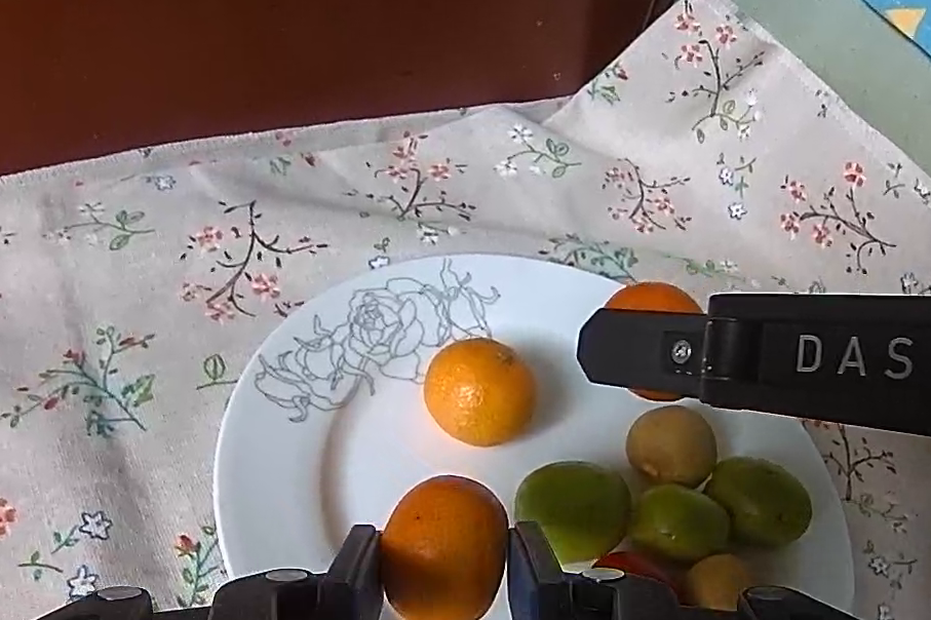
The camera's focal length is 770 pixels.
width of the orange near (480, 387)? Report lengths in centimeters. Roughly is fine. Approximately 3 cm.
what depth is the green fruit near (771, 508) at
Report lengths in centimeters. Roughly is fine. Roughly 22 cm.
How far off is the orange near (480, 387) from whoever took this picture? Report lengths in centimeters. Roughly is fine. About 22 cm from the camera.
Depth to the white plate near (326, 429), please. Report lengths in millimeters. The depth is 224 mm.
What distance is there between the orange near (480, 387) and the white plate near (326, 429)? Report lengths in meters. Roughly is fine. Just about 0.05 m.
